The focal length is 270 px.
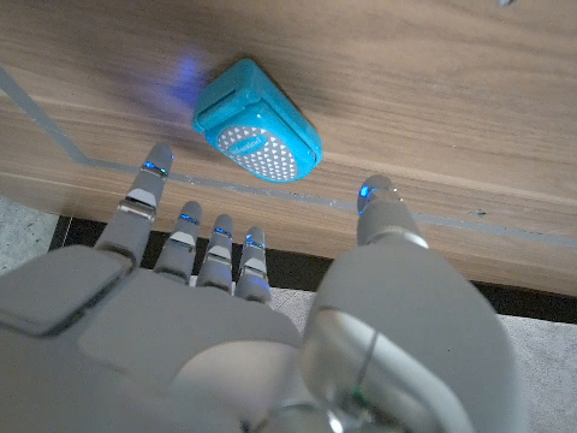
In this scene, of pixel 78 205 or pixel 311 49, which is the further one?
pixel 78 205

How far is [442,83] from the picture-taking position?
0.502 feet

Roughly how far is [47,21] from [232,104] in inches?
4.21

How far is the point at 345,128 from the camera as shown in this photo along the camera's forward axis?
0.625ft

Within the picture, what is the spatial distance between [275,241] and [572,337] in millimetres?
570

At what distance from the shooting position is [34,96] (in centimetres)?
18.7

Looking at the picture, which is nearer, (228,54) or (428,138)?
(228,54)

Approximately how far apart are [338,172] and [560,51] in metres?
0.14

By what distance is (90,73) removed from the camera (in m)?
0.16

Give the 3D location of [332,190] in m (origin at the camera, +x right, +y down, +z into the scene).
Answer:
(0.043, -0.024, 0.277)

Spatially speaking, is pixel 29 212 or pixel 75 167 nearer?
pixel 75 167

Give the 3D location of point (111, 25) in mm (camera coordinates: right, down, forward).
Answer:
(-93, -92, 133)

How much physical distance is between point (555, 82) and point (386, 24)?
3.69 inches

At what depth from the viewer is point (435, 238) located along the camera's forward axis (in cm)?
37.2

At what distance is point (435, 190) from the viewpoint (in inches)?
10.13

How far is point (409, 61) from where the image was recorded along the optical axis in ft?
0.47

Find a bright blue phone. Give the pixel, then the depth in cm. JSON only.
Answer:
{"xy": [255, 118], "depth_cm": 14.3}

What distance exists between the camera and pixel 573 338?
0.53 meters
